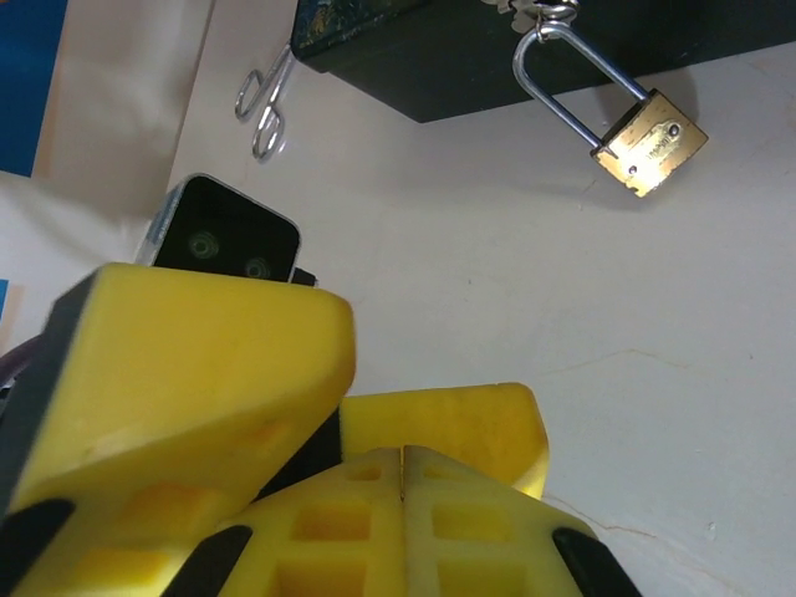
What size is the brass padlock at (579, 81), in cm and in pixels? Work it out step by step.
Real size ~ 7.1 cm
Edges: (527, 33), (675, 169)
Size in the image = sqrt((675 - 527)**2 + (169 - 33)**2) = 201 px
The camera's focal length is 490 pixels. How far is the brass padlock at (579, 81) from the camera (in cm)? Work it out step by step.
Depth = focal length * real size / size in the image = 490 * 7.1 / 201 = 17.3 cm
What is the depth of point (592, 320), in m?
0.20
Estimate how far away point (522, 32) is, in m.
0.17
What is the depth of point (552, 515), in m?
0.07
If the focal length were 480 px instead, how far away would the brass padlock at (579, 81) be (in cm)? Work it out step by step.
Depth = focal length * real size / size in the image = 480 * 7.1 / 201 = 17.0 cm
